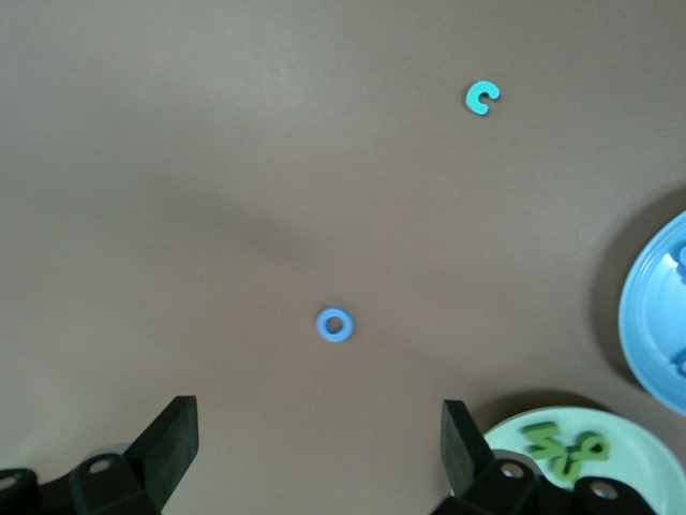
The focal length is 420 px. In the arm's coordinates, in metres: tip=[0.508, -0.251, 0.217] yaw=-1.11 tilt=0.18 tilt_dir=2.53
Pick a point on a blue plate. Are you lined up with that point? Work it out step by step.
Blue plate: at (654, 295)
Going straight down, the gripper lands at: (373, 287)
Error right in the picture ~ 0.234 m
Error up in the picture ~ -0.001 m
Picture right, in the arm's axes = (cos(yaw), sin(yaw)) = (cos(-1.11), sin(-1.11)) = (0.445, -0.896)
Picture up, in the arm's axes = (-sin(yaw), cos(yaw)) = (0.896, 0.445)
Move = error right * picture right + error up * picture up = 0.234 * (0.445, -0.896) + (-0.001) * (0.896, 0.445) = (0.103, -0.210) m
Goal = tip + move = (0.508, -0.251) + (0.103, -0.210) = (0.611, -0.461) m
Length of the move = sqrt(0.103**2 + (-0.210)**2) = 0.234 m
Lined up (within 0.02 m)? 0.234 >= 0.02, so no
